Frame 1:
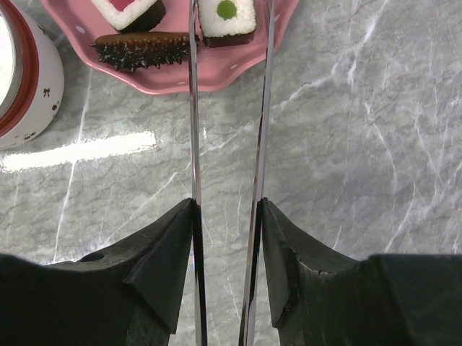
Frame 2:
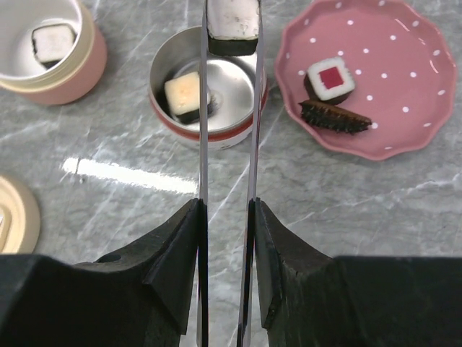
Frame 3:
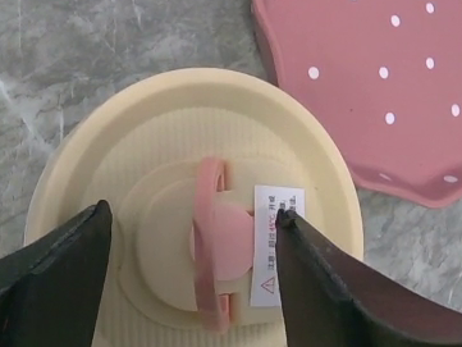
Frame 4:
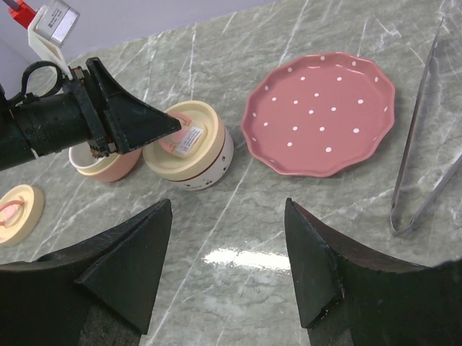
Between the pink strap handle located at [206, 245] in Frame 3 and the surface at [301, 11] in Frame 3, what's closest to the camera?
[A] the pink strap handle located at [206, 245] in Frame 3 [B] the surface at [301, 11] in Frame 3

A

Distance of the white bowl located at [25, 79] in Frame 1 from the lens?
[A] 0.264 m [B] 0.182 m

B

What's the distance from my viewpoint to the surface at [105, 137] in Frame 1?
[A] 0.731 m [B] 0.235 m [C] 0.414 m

B

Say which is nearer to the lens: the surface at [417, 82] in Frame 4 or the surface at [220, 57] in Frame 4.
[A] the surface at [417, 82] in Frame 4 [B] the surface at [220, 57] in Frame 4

A

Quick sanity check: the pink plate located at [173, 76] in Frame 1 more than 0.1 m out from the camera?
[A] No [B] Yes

B

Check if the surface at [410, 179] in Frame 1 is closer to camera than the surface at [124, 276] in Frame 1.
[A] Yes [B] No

B

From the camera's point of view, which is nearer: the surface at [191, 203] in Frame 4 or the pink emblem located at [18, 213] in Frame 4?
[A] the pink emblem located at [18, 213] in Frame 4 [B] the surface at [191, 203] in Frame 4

B

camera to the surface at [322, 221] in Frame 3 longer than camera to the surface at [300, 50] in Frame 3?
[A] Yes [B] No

B

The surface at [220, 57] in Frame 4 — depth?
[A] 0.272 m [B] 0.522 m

B

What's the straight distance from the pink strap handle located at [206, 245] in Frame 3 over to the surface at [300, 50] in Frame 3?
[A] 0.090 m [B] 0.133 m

B

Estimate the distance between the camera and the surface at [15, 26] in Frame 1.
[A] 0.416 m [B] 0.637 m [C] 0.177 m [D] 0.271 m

C

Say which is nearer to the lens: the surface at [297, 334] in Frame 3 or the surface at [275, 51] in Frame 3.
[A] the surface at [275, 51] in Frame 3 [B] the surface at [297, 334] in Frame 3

B

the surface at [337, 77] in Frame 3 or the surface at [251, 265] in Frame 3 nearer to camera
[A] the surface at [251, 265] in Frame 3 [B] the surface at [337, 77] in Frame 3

A

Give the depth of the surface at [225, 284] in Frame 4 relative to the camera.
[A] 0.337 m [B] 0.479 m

A

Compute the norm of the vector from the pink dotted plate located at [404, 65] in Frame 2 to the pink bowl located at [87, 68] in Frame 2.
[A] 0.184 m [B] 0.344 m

B

